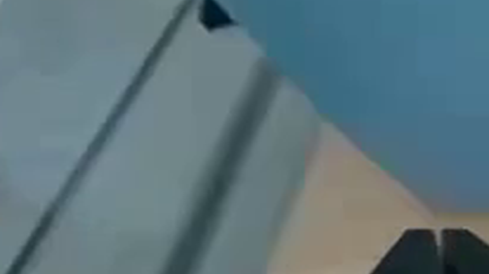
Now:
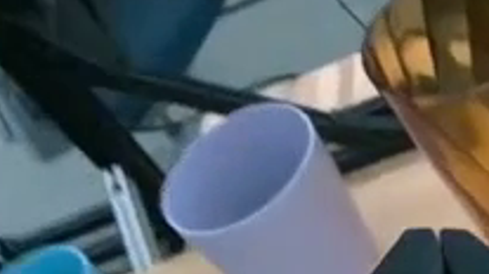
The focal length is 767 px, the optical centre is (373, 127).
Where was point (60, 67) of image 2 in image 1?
out of view
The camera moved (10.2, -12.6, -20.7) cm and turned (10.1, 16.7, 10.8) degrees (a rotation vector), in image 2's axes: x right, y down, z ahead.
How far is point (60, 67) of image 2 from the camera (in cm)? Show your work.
Match in image 1: out of view, so can't triangulate
Estimated depth ≈ 61.2 cm
